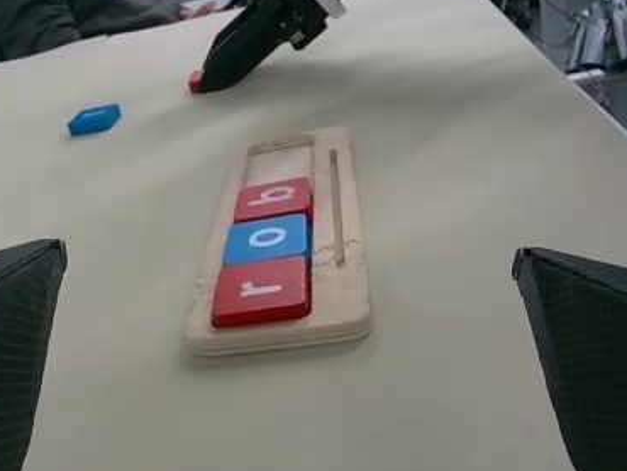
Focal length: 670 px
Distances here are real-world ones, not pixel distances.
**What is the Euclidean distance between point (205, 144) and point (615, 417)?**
31.2 centimetres

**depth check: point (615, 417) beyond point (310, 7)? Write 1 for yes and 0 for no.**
0

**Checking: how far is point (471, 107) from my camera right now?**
34.5 centimetres

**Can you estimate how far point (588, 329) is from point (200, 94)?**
39.6 centimetres

